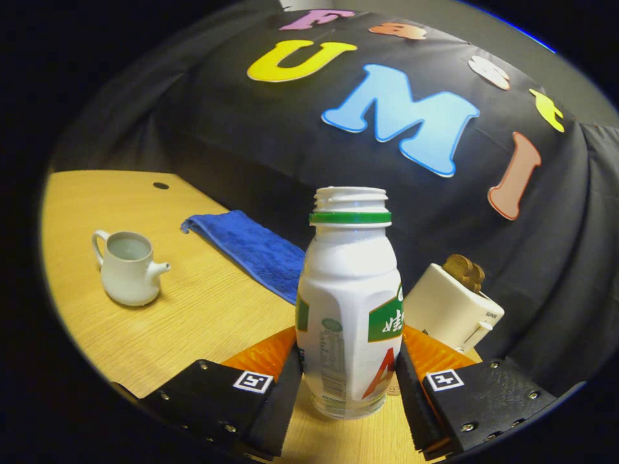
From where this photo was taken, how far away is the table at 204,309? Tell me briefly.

Close to 224 mm.

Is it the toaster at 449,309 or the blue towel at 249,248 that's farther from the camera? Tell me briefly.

That would be the blue towel.

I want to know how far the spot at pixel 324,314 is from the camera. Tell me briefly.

Roughly 78 mm from the viewpoint.

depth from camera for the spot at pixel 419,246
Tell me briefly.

About 434 mm.

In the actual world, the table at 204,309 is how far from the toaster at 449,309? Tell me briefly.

The distance is about 364 mm.

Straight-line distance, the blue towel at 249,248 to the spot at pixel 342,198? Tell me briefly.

335 mm

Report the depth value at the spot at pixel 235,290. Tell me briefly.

292 mm.

